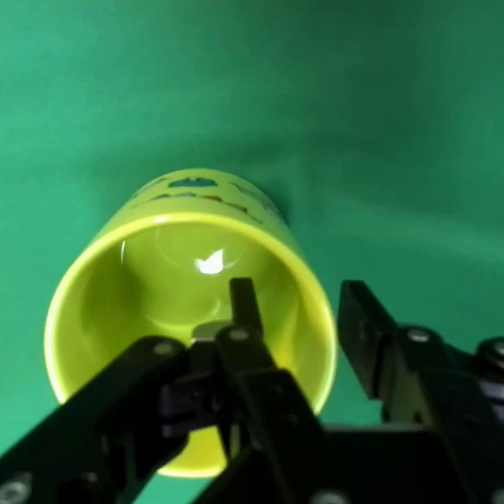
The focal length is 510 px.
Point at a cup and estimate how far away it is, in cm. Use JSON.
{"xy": [192, 274], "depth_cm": 23.9}
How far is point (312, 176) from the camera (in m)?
0.226
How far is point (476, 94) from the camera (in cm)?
21.5
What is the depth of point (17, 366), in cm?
25.5
